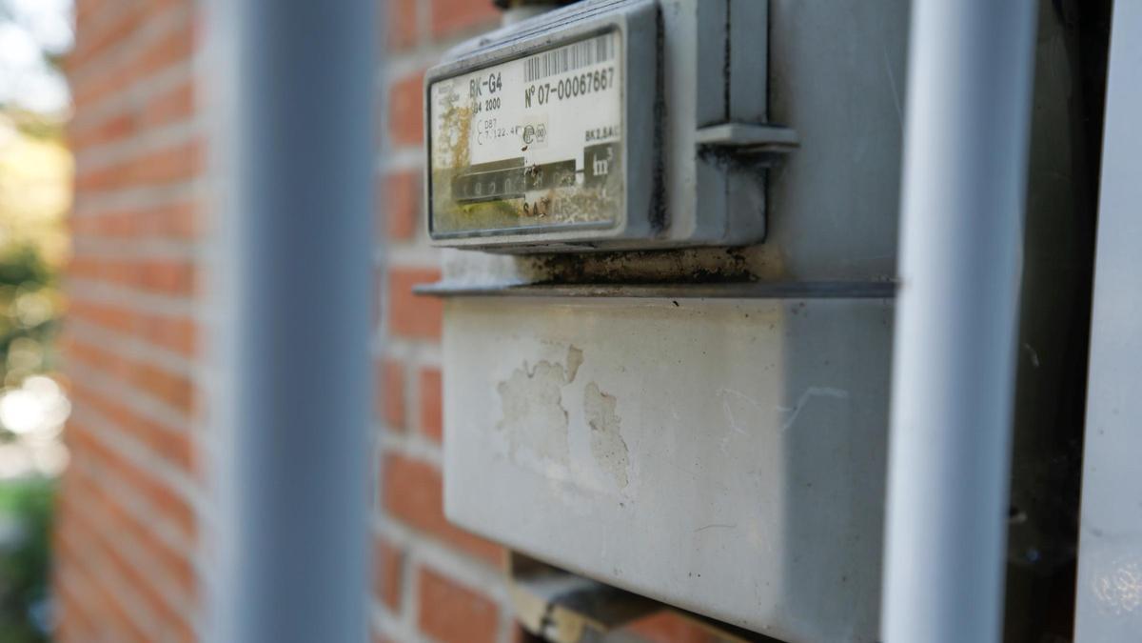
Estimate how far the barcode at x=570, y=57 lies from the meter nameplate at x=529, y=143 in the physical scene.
Close to 1.7 inches.
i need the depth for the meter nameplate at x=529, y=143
Around 24.7 inches.
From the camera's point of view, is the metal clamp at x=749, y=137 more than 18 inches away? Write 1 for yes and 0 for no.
1
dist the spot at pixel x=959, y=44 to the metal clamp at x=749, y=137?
Around 4.0 inches, point to point.
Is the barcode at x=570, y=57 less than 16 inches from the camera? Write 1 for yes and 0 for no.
0
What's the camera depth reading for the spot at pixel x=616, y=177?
About 22.9 inches from the camera.
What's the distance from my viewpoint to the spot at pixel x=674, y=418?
About 24.4 inches.
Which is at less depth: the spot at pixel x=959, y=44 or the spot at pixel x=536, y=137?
That would be the spot at pixel x=959, y=44.
